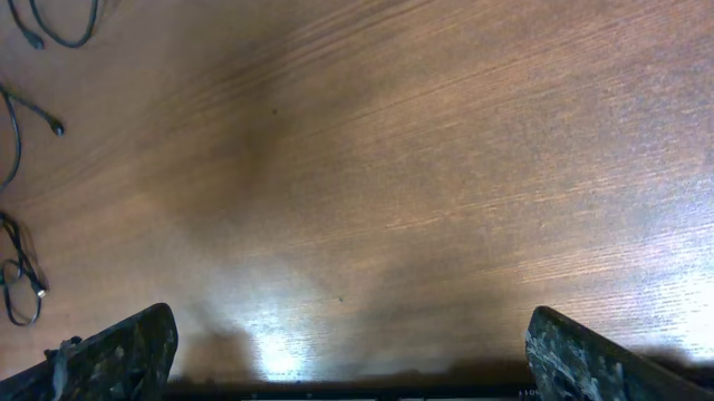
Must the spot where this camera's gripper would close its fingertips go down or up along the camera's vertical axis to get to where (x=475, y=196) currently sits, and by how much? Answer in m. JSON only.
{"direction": "up", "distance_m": 0.037}

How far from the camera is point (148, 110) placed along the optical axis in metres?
0.457

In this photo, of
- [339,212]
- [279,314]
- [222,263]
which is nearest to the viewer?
[339,212]

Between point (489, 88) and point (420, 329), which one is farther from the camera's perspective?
point (420, 329)

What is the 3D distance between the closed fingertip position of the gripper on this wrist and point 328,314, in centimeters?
28.4

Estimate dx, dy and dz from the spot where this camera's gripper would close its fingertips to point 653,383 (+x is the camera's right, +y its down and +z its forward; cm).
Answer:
(4.9, -0.5, -3.6)

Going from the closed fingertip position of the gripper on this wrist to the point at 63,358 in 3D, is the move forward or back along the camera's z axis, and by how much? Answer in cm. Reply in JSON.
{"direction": "back", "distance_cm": 3.1}

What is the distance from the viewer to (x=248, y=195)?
0.397m

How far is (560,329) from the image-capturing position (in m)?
0.081

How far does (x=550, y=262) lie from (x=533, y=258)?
1.2 cm

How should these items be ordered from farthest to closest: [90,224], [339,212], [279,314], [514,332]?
[90,224] > [279,314] > [339,212] > [514,332]

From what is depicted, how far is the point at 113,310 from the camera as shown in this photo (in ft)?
1.715

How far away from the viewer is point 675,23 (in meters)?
0.235

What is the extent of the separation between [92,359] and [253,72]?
35.8 centimetres

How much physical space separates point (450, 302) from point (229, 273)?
0.825ft

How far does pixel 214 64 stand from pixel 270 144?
119 millimetres

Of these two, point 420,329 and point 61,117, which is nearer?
point 420,329

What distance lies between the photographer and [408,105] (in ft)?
1.029

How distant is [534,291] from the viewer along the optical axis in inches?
11.13

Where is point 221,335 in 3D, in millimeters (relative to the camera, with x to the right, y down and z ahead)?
(-159, 165, 433)

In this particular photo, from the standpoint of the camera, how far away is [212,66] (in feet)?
1.330

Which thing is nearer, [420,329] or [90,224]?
[420,329]

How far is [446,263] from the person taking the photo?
31.0 centimetres

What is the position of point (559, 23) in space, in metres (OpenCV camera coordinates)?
(0.150, -0.128, 0.262)

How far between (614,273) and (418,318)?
155mm

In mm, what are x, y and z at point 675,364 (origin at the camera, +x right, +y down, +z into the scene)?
(222, 115, 249)

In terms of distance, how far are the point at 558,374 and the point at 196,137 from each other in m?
0.427
